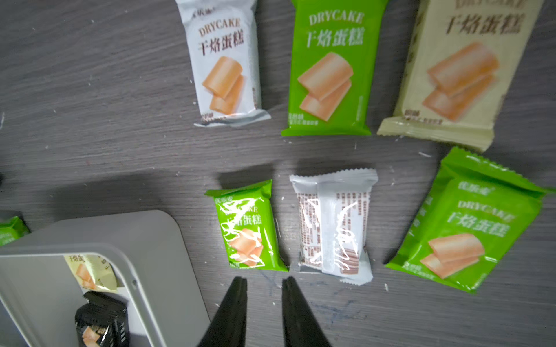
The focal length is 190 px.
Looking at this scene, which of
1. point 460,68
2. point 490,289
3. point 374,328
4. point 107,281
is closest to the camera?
point 460,68

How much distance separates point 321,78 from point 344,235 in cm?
9.5

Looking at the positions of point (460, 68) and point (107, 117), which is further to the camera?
point (107, 117)

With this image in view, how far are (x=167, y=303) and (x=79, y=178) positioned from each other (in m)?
0.16

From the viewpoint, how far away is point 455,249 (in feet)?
0.39

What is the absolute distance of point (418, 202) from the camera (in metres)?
0.13

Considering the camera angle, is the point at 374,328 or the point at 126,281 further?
the point at 374,328

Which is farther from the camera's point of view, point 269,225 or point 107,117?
point 107,117

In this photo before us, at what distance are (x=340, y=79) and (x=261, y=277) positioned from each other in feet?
0.54

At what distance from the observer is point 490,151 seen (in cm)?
11.2

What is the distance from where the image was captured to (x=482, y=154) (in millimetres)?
113

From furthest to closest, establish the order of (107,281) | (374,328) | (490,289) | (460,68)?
(107,281) → (374,328) → (490,289) → (460,68)

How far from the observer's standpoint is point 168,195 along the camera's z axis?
0.18 meters

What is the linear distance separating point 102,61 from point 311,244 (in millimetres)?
218

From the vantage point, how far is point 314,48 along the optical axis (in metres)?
0.11

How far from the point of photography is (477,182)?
0.348 feet

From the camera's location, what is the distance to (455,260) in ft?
0.40

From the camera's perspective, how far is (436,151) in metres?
0.12

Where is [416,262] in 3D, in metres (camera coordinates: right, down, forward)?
(0.096, 0.055, 0.128)

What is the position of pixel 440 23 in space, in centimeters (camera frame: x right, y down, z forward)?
(8.1, -6.7, 9.2)

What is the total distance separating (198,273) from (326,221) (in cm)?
14.7

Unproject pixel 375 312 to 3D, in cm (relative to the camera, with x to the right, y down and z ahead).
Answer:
(8.7, 10.7, 16.1)

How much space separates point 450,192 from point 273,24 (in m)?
0.14
